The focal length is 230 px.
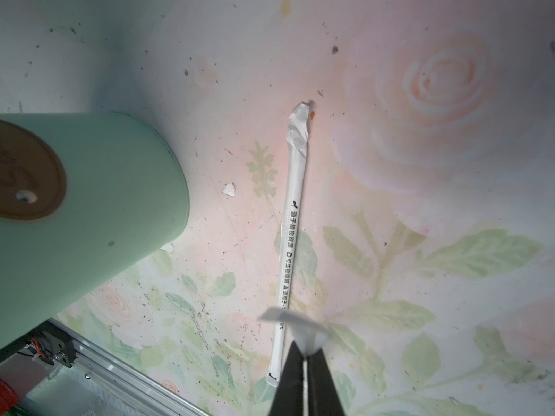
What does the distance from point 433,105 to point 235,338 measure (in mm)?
242

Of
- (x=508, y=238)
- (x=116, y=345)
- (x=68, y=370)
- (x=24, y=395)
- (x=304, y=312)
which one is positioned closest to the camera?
(x=508, y=238)

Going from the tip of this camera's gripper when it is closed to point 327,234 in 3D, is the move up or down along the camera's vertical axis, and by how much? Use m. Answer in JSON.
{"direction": "up", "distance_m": 0.037}

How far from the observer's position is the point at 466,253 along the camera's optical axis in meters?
0.128

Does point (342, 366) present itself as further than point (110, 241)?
Yes

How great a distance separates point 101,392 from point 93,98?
0.448 m

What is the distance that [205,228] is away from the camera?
0.200m

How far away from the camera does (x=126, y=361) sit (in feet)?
1.116

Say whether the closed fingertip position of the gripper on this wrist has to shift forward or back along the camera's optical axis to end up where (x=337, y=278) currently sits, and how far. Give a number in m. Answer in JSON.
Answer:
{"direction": "forward", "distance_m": 0.074}

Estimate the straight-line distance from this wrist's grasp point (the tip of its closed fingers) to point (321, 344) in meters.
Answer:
0.093

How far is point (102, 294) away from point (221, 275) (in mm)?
185

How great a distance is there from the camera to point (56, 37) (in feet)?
0.631

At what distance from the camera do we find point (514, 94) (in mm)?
100

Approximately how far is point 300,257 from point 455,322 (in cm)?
11.2

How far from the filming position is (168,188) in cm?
17.7

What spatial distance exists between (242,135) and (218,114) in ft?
0.069

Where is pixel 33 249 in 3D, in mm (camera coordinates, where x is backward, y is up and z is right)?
(-113, -17, -106)

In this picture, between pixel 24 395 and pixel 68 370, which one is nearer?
pixel 68 370

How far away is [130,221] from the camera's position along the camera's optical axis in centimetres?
15.2

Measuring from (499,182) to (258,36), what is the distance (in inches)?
5.88

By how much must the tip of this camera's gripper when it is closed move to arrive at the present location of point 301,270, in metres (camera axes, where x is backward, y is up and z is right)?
(-0.084, 0.009, 0.009)

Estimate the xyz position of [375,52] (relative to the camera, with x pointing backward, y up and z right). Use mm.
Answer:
(-116, 73, 50)

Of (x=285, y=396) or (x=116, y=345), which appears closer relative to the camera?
(x=285, y=396)

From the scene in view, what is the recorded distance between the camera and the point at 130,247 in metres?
0.158

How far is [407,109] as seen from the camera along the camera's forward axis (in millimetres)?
118

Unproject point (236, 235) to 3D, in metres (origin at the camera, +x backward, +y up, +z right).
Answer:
(-0.190, -0.021, -0.032)

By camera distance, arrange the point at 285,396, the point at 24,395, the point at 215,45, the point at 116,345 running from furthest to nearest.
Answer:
the point at 24,395 > the point at 116,345 > the point at 215,45 > the point at 285,396
